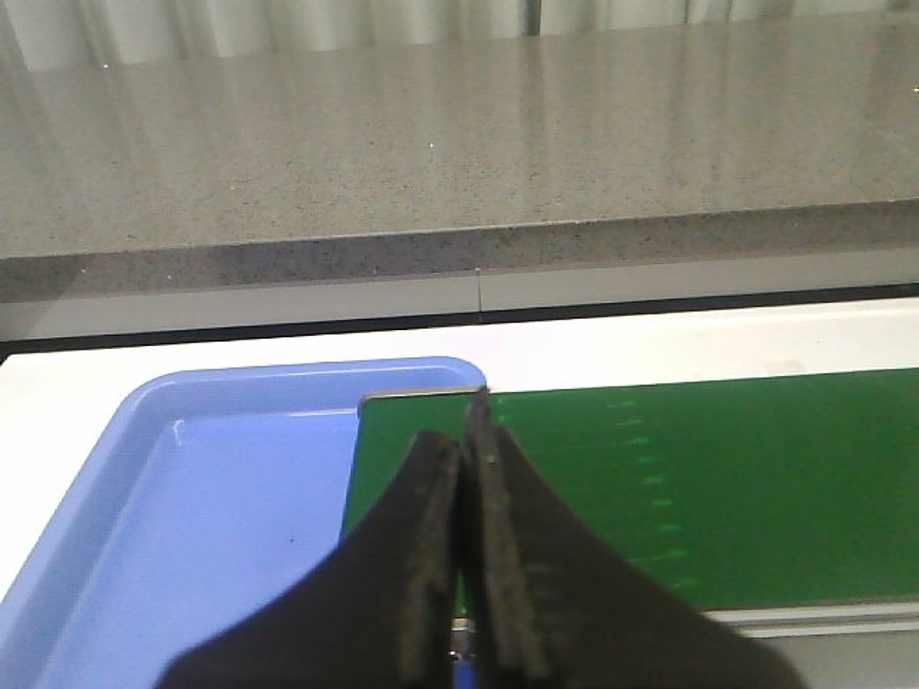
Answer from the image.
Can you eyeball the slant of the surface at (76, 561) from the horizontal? roughly 69°
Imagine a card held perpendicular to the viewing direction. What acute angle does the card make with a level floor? roughly 53°
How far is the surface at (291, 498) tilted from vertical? roughly 89°
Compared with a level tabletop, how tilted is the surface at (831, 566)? roughly 1°
